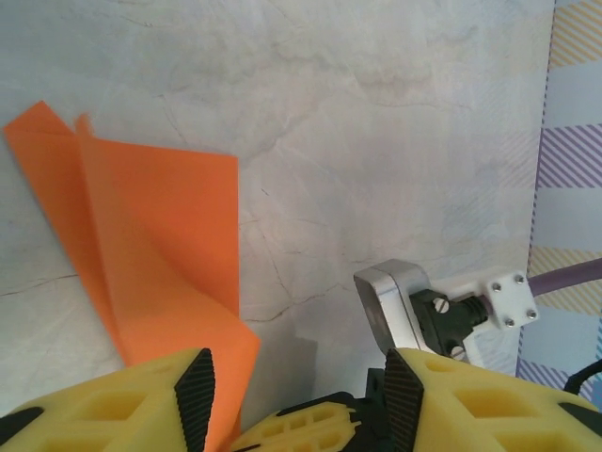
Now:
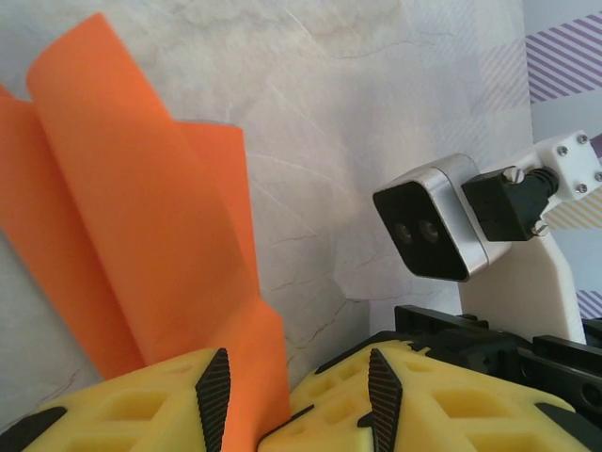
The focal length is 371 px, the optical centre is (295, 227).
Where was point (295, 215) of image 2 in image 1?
[315, 205]
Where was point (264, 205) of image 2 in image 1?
[296, 190]
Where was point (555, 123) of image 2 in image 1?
[555, 209]
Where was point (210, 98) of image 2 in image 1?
[279, 106]
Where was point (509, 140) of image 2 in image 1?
[507, 210]
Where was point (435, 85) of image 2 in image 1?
[447, 144]
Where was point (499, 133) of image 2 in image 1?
[498, 200]
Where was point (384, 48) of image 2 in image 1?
[411, 105]
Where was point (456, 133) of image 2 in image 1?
[458, 188]
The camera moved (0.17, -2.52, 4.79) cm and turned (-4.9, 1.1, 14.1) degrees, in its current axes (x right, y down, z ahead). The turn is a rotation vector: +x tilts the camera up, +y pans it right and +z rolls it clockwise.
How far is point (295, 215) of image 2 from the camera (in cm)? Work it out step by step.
In image 1: (315, 205)
Lens distortion: small
With the camera's turn undone = (315, 205) rotated by (4.9, -1.1, -14.1) degrees = (298, 170)
Shift in y = 170 - 215 = -45 px
Pixels from centre = 170 - 227 = -57 px
Depth = (focal length * move down - pixels from centre * move ahead) / shift = (371 * (-2.52) - (-57) * 4.79) / (-45) = (-934.92 - (-273.03)) / (-45) = -661.89 / (-45) = 14.7 cm
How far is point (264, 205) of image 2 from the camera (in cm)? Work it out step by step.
In image 1: (296, 190)
Lens distortion: small
With the camera's turn undone = (296, 190) rotated by (4.9, -1.1, -14.1) degrees = (276, 160)
Shift in y = 160 - 205 = -45 px
Pixels from centre = 160 - 227 = -67 px
Depth = (focal length * move down - pixels from centre * move ahead) / shift = (371 * (-2.52) - (-67) * 4.79) / (-45) = (-934.92 - (-320.93)) / (-45) = -613.99 / (-45) = 13.6 cm
